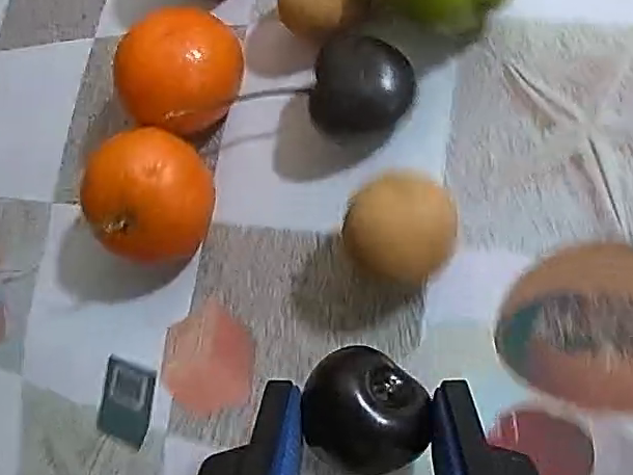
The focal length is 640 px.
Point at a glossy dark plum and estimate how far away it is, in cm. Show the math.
Position in the image: (364, 423)
Edges: (312, 371), (417, 459)
Size in pixels = sqrt((417 - 312)^2 + (459 - 371)^2) = 137 px
True size ≈ 2.7 cm
Distance = focal length * true size / size in pixels = 640 * 2.7 / 137 = 12.6 cm
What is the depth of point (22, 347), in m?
0.19
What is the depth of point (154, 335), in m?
0.17
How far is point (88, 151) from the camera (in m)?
0.20
